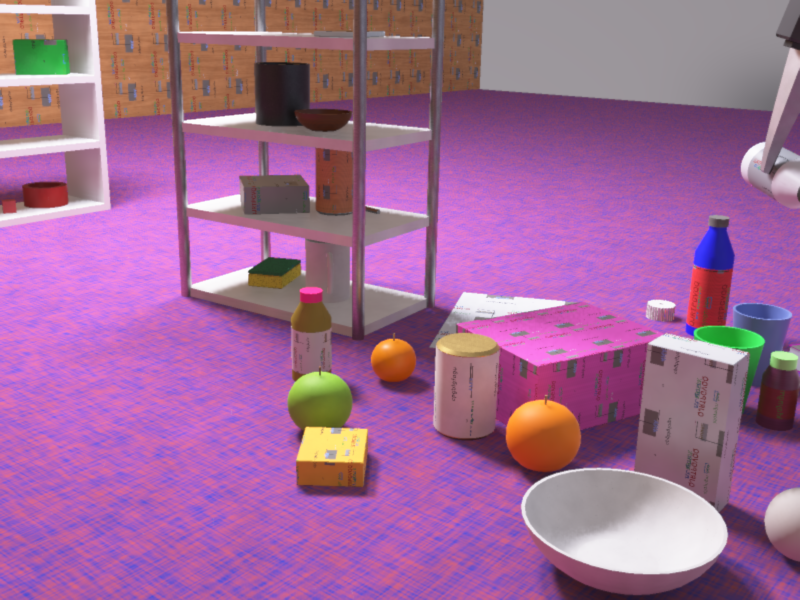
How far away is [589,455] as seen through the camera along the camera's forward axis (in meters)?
1.03

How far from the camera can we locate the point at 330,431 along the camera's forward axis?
3.314ft

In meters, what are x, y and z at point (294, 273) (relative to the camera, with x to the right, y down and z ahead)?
(-0.190, -0.048, 1.630)

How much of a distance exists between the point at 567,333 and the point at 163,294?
0.77 meters

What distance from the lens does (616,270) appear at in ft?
5.91

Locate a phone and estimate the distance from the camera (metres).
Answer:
(346, 33), 1.322 metres

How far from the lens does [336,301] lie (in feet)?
4.95

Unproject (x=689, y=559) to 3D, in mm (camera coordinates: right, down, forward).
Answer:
(258, 231, 809)

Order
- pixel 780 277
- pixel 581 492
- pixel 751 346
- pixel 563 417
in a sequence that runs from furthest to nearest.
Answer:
1. pixel 780 277
2. pixel 751 346
3. pixel 563 417
4. pixel 581 492

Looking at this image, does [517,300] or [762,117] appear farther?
[762,117]

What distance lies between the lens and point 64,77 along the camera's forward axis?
2.10 meters

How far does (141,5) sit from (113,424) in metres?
3.56

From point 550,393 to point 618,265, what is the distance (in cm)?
85.3

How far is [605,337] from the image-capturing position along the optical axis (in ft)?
3.70

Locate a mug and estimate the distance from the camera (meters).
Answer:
(281,92), 1.444 meters

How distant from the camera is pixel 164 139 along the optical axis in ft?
11.61

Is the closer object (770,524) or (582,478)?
(770,524)

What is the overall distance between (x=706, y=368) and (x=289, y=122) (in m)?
0.83

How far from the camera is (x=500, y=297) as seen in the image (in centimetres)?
161.0
